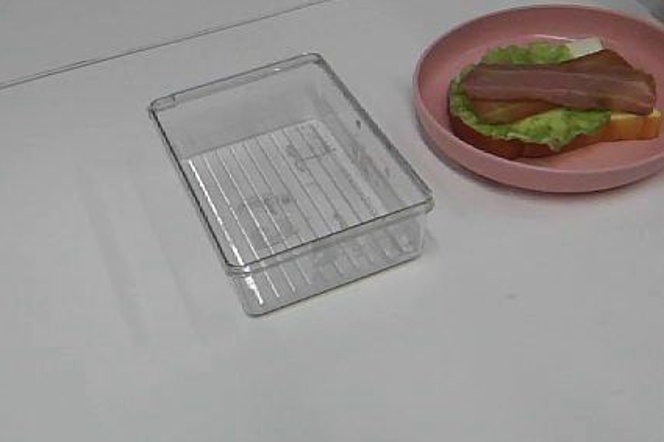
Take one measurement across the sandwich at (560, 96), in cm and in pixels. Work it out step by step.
Actual span ≈ 14.6 cm
Opposite edges: (448, 110), (655, 85)
Span in pixels = √((655 − 448)² + (110 − 85)²) = 209 px
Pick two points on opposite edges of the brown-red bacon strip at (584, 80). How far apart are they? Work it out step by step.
Actual span ≈ 13.3 cm
Opposite edges: (466, 77), (653, 82)
Span in pixels = √((653 − 466)² + (82 − 77)²) = 187 px
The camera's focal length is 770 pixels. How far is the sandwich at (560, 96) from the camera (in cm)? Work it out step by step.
Distance = focal length × actual span ÷ span in pixels = 770 × 14.6 ÷ 209 = 53.8 cm
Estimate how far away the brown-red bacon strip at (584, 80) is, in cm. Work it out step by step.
Distance = focal length × actual span ÷ span in pixels = 770 × 13.3 ÷ 187 = 54.8 cm
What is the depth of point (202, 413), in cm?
43.3
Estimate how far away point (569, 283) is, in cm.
47.9
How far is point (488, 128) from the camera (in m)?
0.540
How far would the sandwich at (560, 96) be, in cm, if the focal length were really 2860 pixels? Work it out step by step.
Distance = focal length × actual span ÷ span in pixels = 2860 × 14.6 ÷ 209 = 199.8 cm
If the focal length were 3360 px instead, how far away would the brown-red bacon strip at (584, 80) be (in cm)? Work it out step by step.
Distance = focal length × actual span ÷ span in pixels = 3360 × 13.3 ÷ 187 = 239.0 cm
